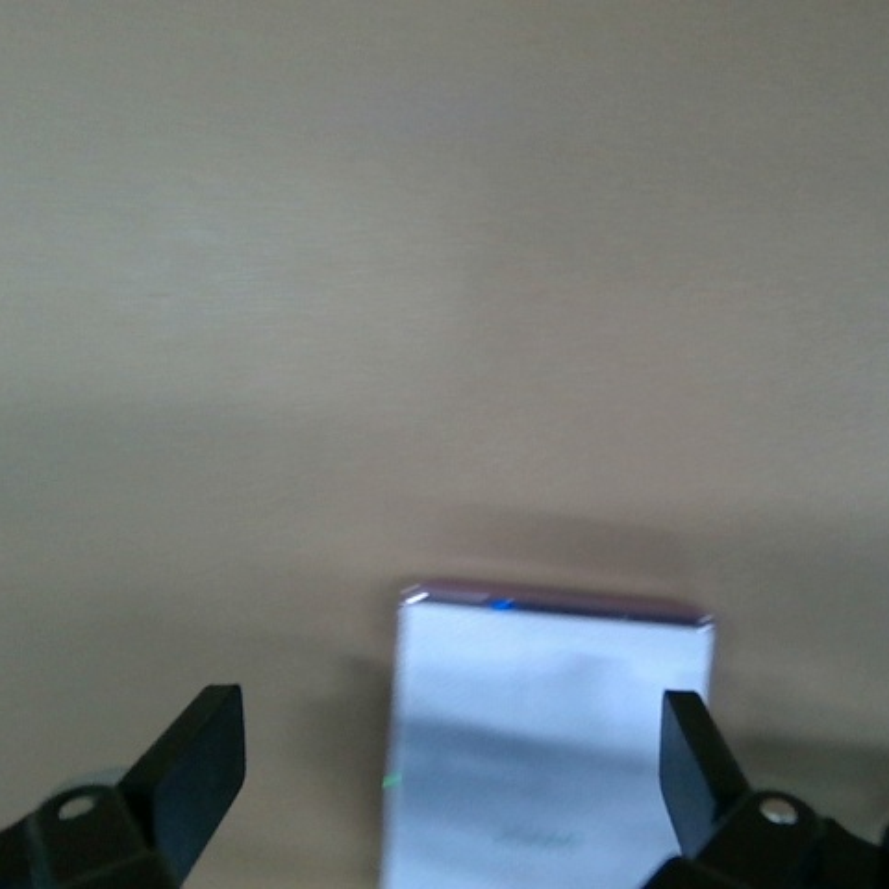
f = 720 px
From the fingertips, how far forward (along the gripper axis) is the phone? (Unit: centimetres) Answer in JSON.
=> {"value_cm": 1.0}
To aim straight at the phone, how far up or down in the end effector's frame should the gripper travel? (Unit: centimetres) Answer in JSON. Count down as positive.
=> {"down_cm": 2.5}
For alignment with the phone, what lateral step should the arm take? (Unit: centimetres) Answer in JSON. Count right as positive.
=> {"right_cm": 1.5}
